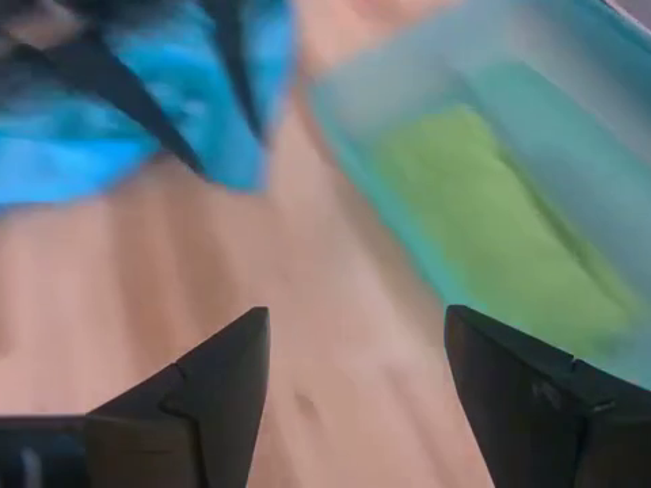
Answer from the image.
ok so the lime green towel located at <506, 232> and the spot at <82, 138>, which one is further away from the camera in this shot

spot at <82, 138>

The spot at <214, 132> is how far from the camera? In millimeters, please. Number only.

356

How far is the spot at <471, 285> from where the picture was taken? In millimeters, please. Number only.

249

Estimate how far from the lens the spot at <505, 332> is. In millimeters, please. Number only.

89

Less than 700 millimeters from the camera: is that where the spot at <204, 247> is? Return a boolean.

true

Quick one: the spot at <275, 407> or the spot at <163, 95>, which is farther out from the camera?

spot at <163, 95>

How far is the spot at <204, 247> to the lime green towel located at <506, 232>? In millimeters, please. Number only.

207

